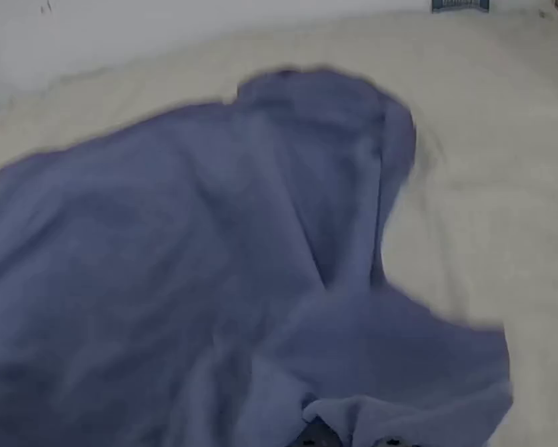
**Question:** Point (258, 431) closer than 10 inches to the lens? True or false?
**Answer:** True

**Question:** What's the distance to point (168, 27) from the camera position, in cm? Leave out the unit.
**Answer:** 105.9

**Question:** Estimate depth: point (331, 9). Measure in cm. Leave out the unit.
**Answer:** 98.4

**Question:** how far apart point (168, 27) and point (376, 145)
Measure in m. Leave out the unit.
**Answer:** 1.020

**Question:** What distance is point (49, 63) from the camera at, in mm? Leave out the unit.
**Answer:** 1141

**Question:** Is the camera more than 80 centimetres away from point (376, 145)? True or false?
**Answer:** False

